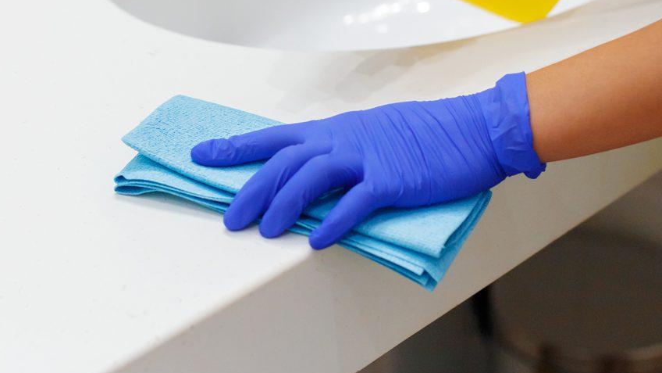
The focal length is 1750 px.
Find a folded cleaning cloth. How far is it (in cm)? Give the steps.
Position in the image: (218, 188)
Endpoints: (127, 135), (458, 248)
Span in the image = √((458 - 127)² + (248 - 135)²) = 350 px
True span ≈ 18.8 cm
Distance = focal length · true span / span in the image = 1750 · 18.8 / 350 = 94.0 cm
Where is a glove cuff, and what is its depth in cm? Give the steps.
Position in the image: (510, 125)
Endpoints: (500, 78), (529, 177)
Span in the image = √((529 - 500)² + (177 - 78)²) = 103 px
True span ≈ 5.8 cm
Distance = focal length · true span / span in the image = 1750 · 5.8 / 103 = 98.5 cm
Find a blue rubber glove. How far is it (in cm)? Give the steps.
Position in the image: (378, 160)
Endpoints: (197, 160), (531, 129)
Span in the image = √((531 - 197)² + (160 - 129)²) = 335 px
True span ≈ 18.4 cm
Distance = focal length · true span / span in the image = 1750 · 18.4 / 335 = 96.1 cm
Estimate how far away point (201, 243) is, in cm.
91.6
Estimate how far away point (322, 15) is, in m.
1.455
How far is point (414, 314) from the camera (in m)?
0.980
